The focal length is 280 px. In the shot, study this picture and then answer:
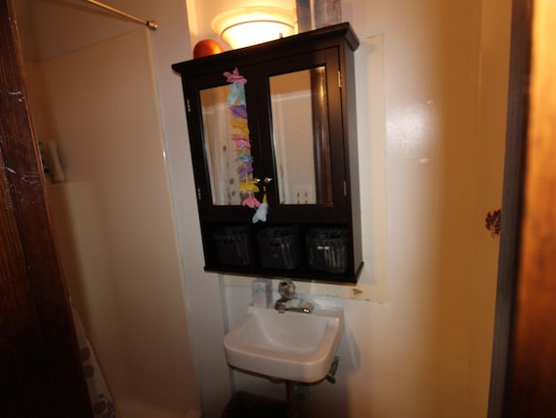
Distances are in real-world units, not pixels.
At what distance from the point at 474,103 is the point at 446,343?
84 cm

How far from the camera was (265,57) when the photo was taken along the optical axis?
3.04 feet

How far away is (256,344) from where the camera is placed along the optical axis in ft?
3.86

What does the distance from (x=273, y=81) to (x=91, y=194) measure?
124 cm

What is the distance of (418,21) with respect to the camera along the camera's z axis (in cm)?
89

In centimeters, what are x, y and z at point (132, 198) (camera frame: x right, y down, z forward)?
(-76, -6, 145)

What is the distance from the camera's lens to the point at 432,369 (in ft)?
3.47

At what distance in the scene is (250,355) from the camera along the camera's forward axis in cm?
98

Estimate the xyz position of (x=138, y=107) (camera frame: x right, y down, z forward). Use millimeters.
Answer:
(-664, -484, 1325)

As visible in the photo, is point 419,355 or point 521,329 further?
point 419,355

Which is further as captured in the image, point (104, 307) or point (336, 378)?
point (104, 307)

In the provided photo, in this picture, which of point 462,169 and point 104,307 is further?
point 104,307

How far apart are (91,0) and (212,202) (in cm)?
91

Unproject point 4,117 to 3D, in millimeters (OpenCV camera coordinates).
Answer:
(-418, -139, 427)

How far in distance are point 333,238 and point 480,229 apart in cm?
47

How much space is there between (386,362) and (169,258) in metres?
1.09

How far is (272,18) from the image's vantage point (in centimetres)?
93

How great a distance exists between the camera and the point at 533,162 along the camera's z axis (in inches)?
10.6

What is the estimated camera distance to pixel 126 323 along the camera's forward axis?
1.65 metres

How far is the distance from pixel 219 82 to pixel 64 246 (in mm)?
1301

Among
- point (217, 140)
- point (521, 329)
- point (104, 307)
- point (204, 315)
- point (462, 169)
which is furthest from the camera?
point (104, 307)

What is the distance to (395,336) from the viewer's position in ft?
3.61

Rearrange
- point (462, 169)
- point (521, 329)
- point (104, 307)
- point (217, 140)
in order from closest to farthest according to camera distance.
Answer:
point (521, 329), point (462, 169), point (217, 140), point (104, 307)
